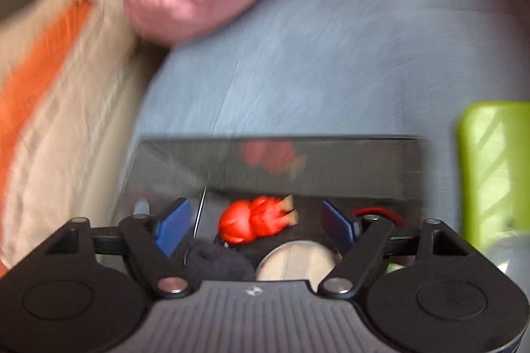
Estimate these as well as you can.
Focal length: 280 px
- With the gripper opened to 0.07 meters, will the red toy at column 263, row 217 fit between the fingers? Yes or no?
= yes
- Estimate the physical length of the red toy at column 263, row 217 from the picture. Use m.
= 0.095
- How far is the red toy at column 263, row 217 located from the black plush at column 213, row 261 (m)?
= 0.079
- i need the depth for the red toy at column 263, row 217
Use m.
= 0.322
